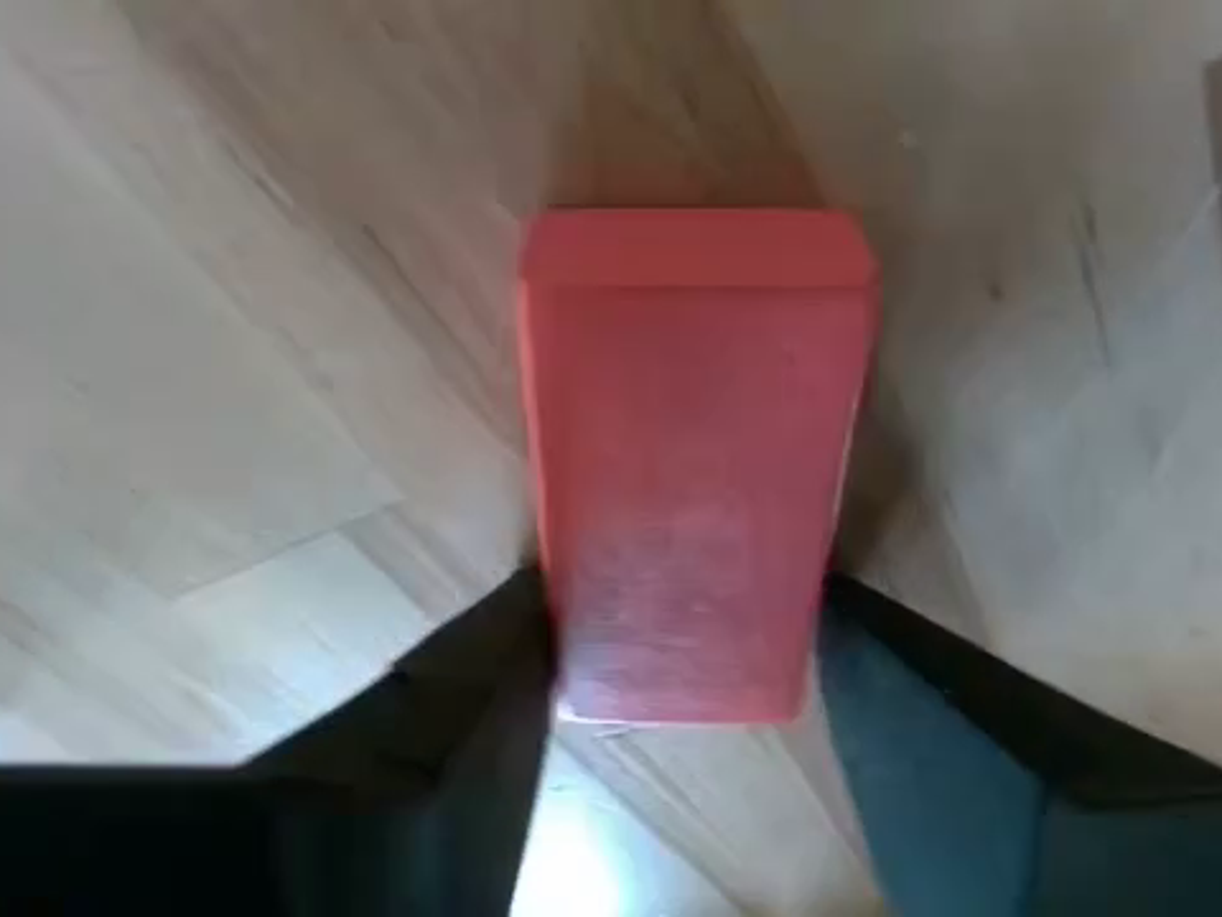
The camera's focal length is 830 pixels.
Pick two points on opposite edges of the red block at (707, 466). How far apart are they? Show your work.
Real size ≈ 2.8 cm
Edge pixels: (535, 466), (841, 466)
Size in the image = 841 - 535 = 306 px
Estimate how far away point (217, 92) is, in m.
0.071
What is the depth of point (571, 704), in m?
0.099
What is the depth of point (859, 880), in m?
0.151
